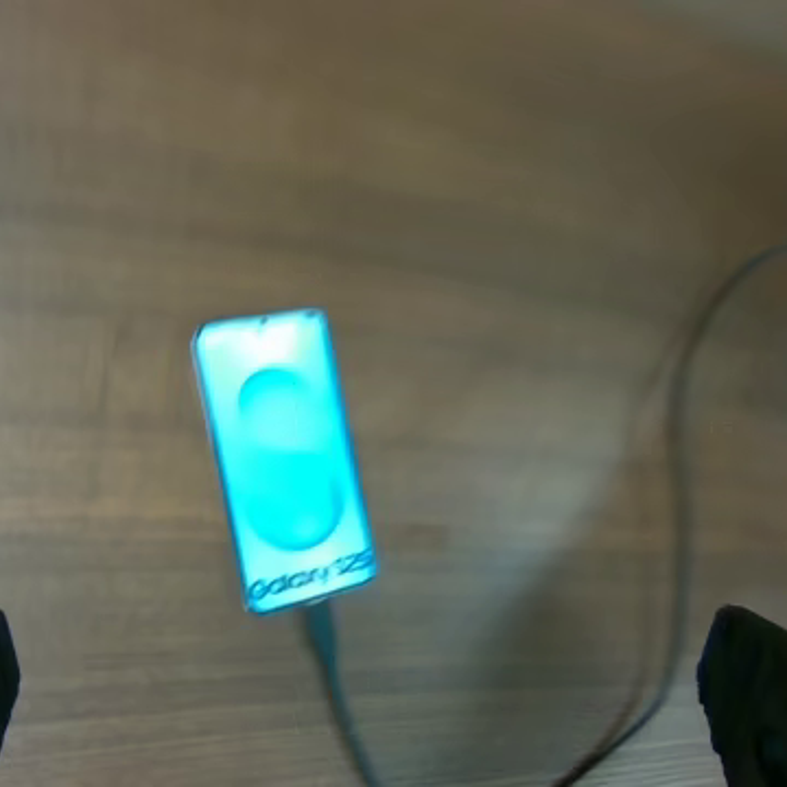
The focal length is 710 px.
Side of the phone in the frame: left.
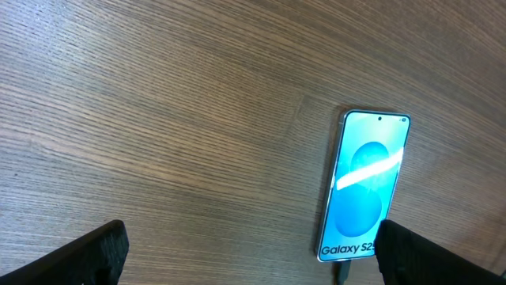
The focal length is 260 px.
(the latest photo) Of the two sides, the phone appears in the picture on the right.
